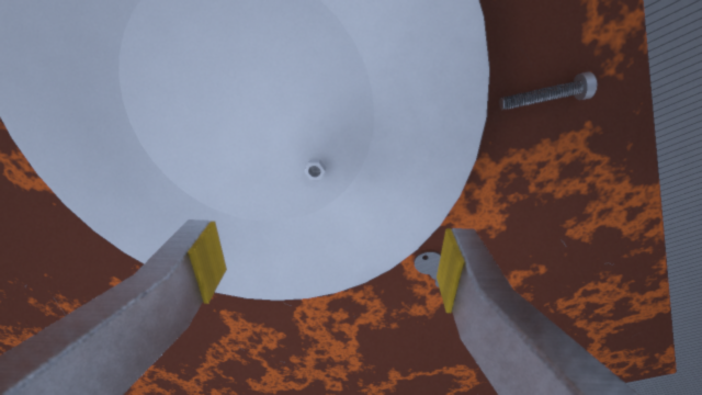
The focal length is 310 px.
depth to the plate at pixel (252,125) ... 0.159 m
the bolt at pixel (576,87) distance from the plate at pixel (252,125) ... 0.151 m
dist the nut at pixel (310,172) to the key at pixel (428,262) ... 0.095 m
